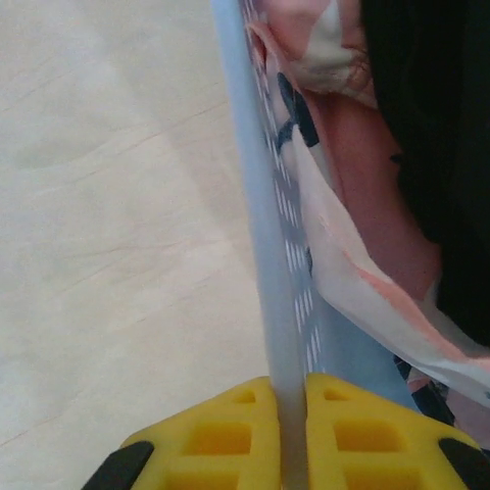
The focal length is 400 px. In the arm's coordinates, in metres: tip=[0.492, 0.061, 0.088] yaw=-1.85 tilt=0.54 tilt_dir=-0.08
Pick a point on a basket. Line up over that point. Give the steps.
Basket: at (259, 204)
Going straight down, the gripper lands at: (293, 397)
Gap right in the picture ≈ -0.006 m
Gap up in the picture ≈ 0.043 m
Picture right, in the arm's axes = (cos(yaw), sin(yaw)) = (cos(-1.85), sin(-1.85)) = (-0.276, -0.961)
Picture up, in the arm's axes = (-sin(yaw), cos(yaw)) = (0.961, -0.276)
Move = gap right × picture right + gap up × picture up = -0.006 × (-0.276, -0.961) + 0.043 × (0.961, -0.276) = (0.043, -0.006) m
Target = tip + move = (0.492, 0.061) + (0.043, -0.006) = (0.535, 0.055) m
Distance to move = √(0.043² + (-0.006)²) = 0.043 m
Lined up to begin with (within 0.02 m)? 0.043 ≥ 0.02, so no
